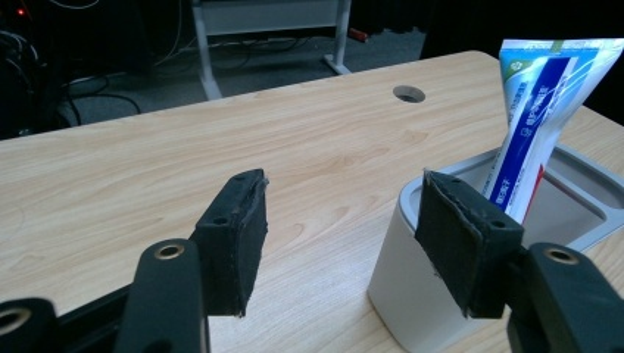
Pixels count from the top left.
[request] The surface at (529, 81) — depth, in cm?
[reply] 18.5
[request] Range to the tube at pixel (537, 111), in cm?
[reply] 17.8
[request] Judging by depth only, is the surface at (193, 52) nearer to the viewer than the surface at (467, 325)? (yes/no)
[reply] no
